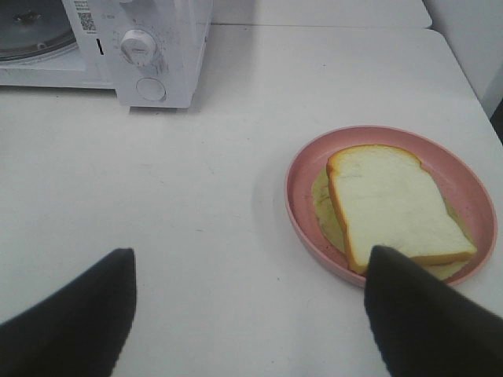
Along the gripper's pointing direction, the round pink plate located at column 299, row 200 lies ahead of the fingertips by 28.5 centimeters.
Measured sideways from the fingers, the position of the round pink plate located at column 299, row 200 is 5.8 centimeters to the right.
